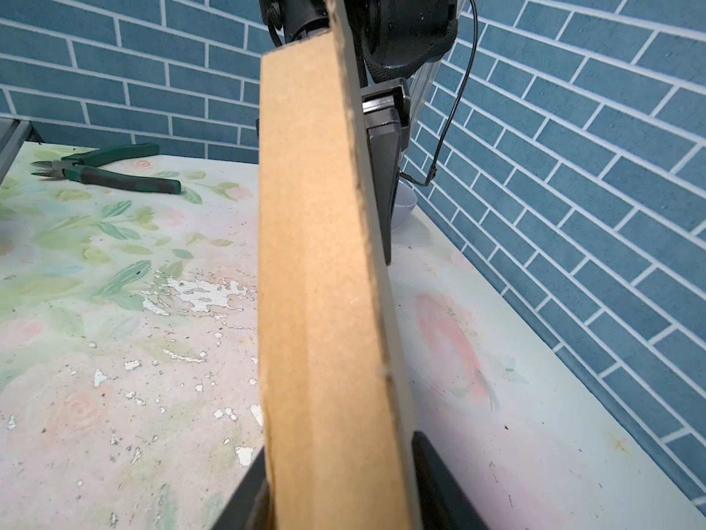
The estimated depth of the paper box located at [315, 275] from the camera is 8.3 centimeters.
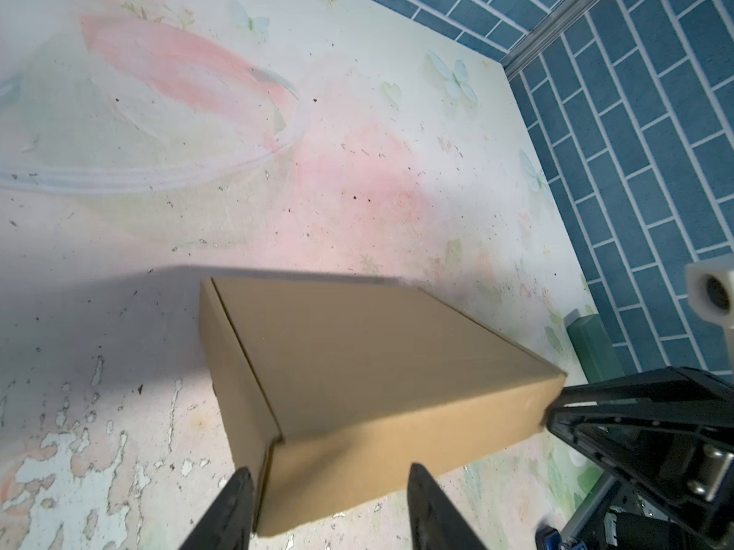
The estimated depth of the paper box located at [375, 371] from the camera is 15.2 centimeters.
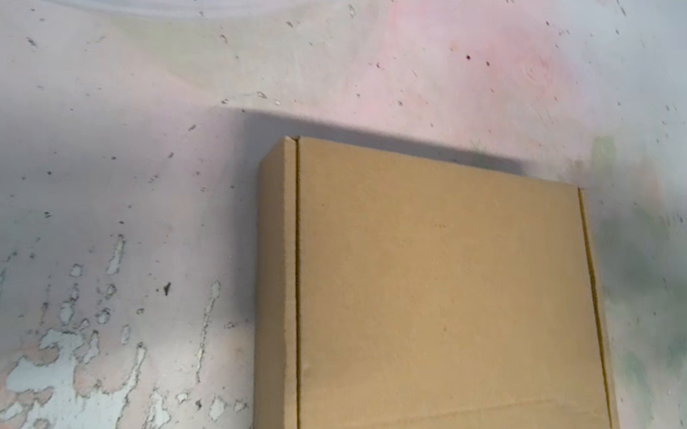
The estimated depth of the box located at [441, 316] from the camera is 21.3 centimeters.
